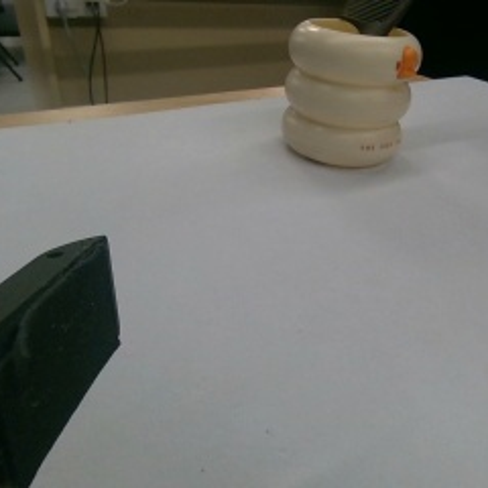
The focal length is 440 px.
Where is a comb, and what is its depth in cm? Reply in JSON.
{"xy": [377, 23], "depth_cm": 33.8}
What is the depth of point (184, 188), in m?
0.30
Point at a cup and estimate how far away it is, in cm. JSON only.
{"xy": [354, 68], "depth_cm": 31.0}
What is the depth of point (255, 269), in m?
0.24
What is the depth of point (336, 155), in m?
0.34
